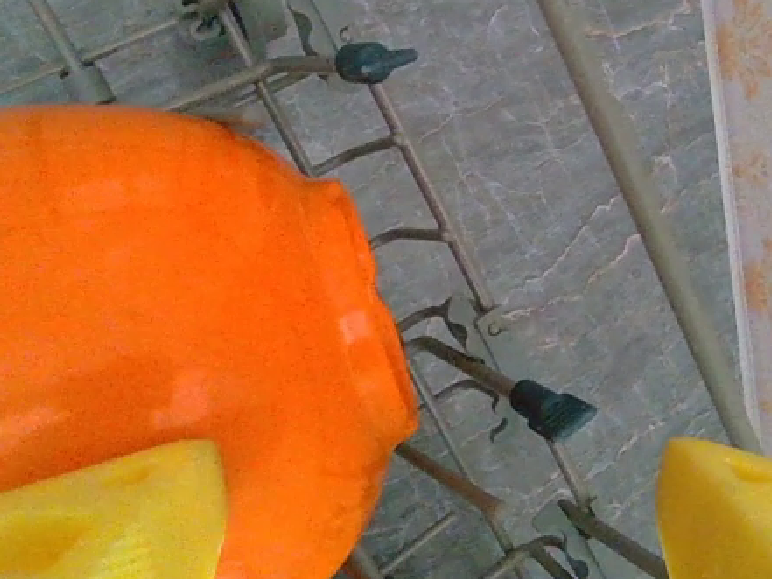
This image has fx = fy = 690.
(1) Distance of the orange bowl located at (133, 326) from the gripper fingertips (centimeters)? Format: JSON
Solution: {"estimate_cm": 5}
